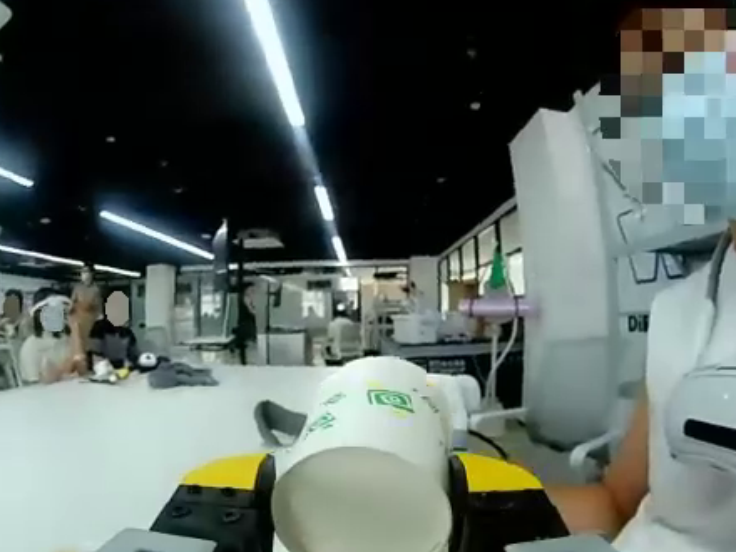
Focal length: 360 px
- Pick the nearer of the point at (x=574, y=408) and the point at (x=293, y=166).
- The point at (x=574, y=408).
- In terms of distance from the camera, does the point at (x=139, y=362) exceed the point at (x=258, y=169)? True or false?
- False.
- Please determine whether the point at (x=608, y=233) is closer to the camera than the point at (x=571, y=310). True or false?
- True.
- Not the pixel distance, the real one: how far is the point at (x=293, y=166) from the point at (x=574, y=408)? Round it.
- 3.5 m.
